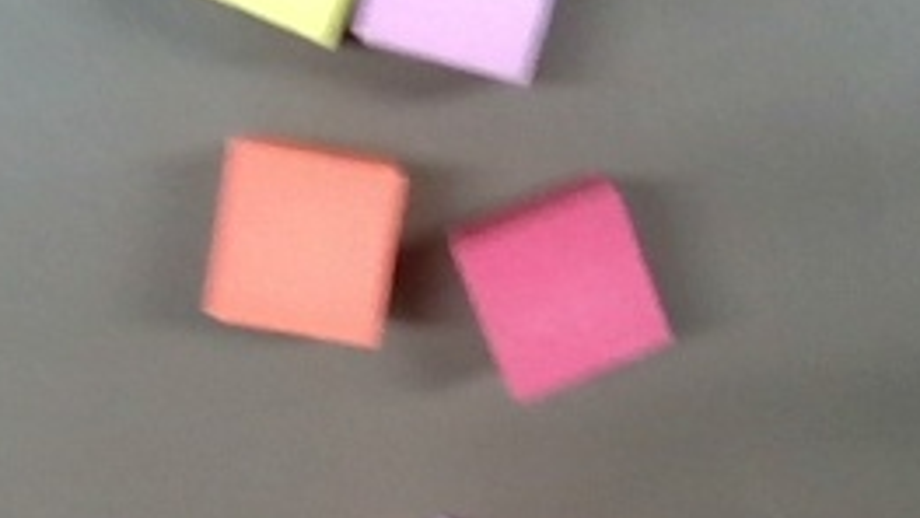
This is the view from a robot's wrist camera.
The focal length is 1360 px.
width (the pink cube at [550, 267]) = 0.059 meters
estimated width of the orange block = 0.062 meters
